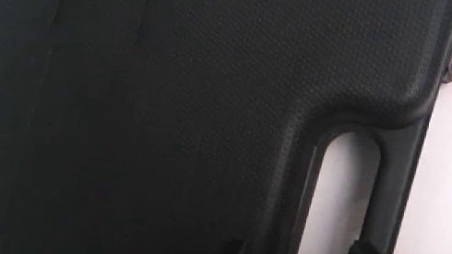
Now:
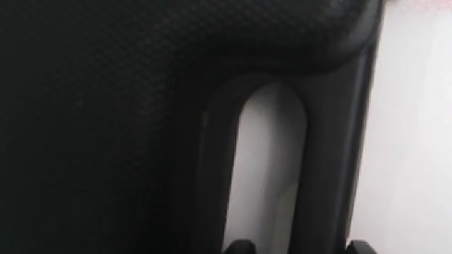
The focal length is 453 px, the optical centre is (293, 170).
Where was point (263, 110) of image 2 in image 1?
[341, 148]
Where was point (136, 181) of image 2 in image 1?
[277, 182]
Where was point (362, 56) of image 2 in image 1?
[422, 122]
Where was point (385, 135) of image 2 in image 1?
[427, 176]
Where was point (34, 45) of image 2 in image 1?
[227, 94]
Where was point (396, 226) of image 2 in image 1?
[429, 242]
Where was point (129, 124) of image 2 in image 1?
[279, 147]
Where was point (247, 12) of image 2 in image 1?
[360, 90]
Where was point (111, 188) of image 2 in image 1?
[261, 184]
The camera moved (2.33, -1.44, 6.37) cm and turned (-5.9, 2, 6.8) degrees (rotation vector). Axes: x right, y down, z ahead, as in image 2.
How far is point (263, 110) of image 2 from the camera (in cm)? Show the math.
Same point in image 1: (341, 148)
Lens distortion: small
Corrected for the turn = (341, 148) rotated by (5.9, -2, -6.8) degrees = (320, 96)
Shift in x = 320 - 263 = 57 px
Pixels from centre = 320 - 293 = 27 px
Depth = (focal length * move right - pixels from centre * move ahead) / shift = (453 * 2.33 - 27 * 6.37) / 57 = (1055.49 - 171.99) / 57 = 883.5 / 57 = 15.5 cm
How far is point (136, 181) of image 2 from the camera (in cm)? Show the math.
Same point in image 1: (277, 182)
Lens distortion: small
Corrected for the turn = (277, 182) rotated by (5.9, -2, -6.8) degrees = (260, 138)
Shift in x = 260 - 136 = 124 px
Pixels from centre = 260 - 293 = -33 px
Depth = (focal length * move right - pixels from centre * move ahead) / shift = (453 * 2.33 - (-33) * 6.37) / 124 = (1055.49 - (-210.21)) / 124 = 1265.7 / 124 = 10.2 cm
